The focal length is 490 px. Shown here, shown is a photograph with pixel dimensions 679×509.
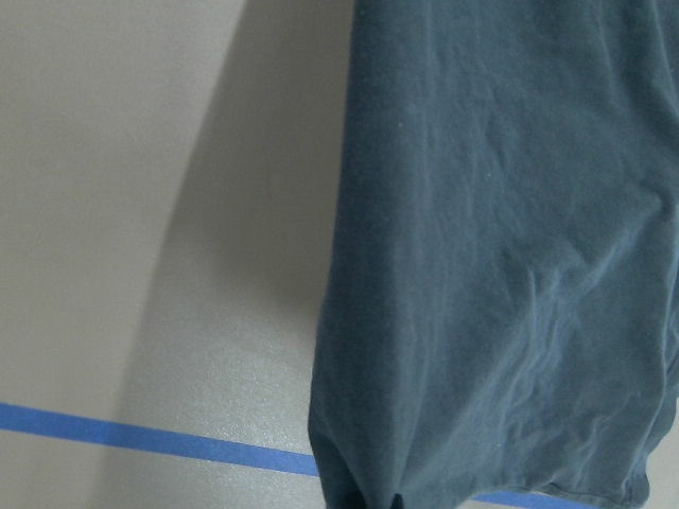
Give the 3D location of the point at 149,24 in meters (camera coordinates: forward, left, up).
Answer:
(0.176, 0.068, 0.083)

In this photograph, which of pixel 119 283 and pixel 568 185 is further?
pixel 568 185

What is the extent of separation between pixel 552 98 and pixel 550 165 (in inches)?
1.39

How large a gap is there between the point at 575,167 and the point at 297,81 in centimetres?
16.3

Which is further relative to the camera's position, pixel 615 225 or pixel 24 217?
pixel 615 225

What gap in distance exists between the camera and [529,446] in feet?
0.910

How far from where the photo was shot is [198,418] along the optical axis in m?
0.214

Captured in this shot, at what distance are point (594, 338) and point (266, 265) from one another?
0.211m

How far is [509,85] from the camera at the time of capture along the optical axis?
0.242 meters

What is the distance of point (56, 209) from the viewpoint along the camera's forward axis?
0.579 ft

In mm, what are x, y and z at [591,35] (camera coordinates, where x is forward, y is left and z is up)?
(264, -135, 119)

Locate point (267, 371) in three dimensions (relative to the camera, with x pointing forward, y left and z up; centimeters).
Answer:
(22.3, 3.3, -5.2)

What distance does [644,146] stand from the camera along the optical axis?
0.953 ft

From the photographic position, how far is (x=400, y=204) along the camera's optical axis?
17.6cm

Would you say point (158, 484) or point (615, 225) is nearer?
point (158, 484)

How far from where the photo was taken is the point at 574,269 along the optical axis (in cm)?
26.3

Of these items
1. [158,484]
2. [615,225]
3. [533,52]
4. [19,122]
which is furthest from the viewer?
[615,225]

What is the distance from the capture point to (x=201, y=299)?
203mm

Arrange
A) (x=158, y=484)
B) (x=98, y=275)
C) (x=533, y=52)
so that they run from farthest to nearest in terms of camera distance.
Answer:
(x=533, y=52)
(x=158, y=484)
(x=98, y=275)

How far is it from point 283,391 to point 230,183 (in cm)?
9.9

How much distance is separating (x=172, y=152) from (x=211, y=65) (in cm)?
3.6

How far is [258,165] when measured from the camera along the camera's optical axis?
201mm
